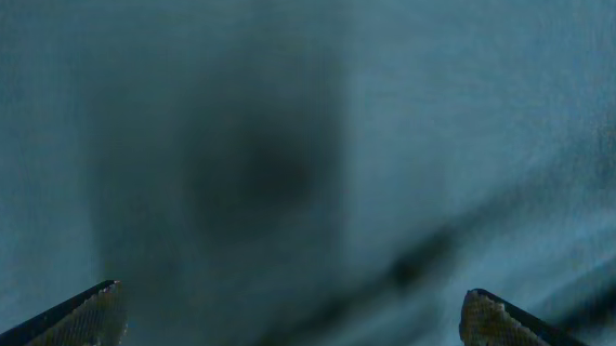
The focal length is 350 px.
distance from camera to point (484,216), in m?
roughly 0.152m

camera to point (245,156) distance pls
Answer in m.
roughly 0.142m

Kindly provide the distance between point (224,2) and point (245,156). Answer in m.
roughly 0.059m

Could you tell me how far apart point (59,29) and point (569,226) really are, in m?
roughly 0.224m

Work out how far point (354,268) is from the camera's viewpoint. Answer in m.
roughly 0.153m

